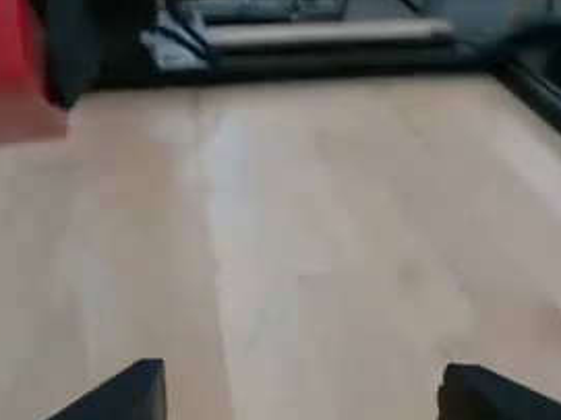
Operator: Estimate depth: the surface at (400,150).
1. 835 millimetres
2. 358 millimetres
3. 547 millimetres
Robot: 3
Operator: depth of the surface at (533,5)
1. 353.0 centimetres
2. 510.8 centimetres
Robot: 1
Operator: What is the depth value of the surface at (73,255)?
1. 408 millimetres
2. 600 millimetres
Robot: 1
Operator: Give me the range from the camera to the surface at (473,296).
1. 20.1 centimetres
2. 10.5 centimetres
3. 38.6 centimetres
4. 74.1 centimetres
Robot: 3
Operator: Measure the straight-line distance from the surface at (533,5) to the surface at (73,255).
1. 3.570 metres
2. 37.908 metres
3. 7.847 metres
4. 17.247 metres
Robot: 1
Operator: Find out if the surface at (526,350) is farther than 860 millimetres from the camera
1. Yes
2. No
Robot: 2
